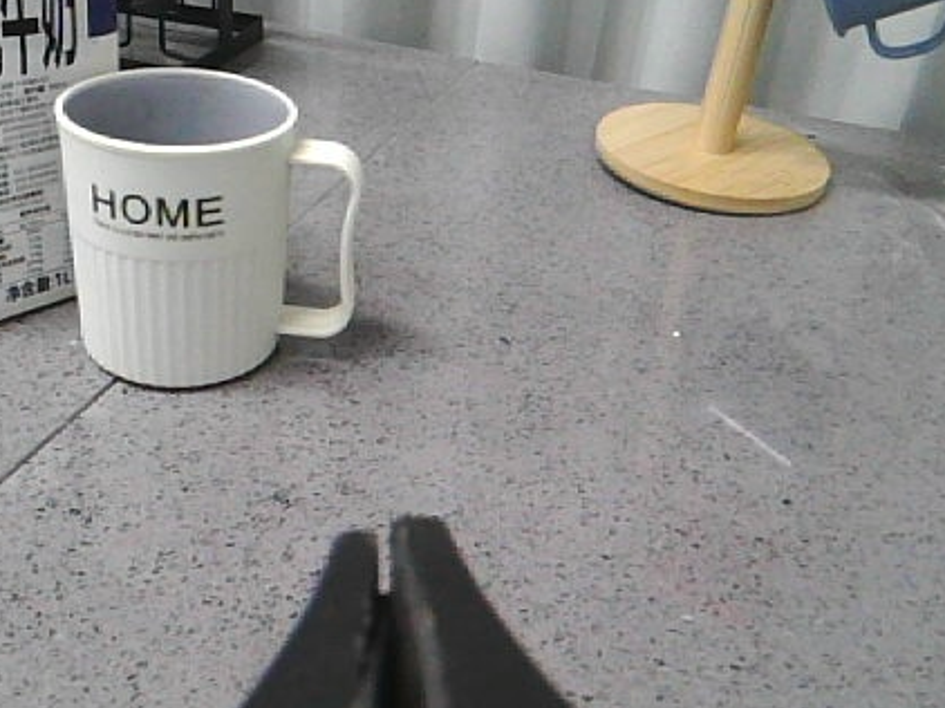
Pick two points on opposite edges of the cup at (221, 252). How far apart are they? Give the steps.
Actual span ≈ 11.3 cm
Endpoints: (201, 71), (235, 376)
Apparent span = √((235 − 201)² + (376 − 71)²) = 307 px
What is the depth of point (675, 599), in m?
0.33
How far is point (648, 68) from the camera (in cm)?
77.5
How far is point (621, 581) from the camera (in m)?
0.33
